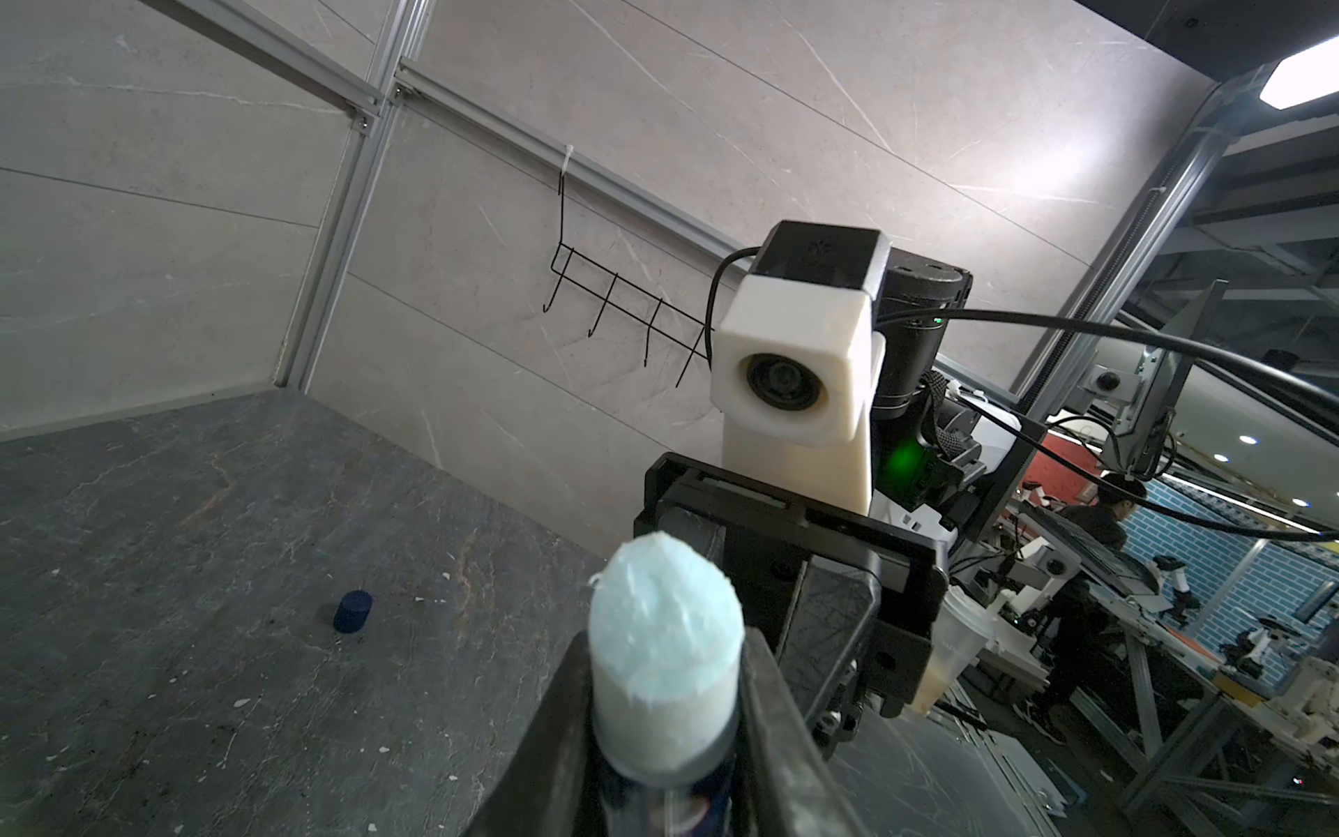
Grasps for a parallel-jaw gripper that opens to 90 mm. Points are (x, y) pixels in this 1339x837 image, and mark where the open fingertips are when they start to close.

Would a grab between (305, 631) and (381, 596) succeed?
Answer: Yes

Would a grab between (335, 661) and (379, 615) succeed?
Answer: No

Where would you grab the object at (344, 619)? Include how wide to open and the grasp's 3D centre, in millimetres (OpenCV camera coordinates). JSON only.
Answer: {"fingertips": [[322, 613], [377, 621]], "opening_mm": 45, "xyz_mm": [-295, 192, 433]}

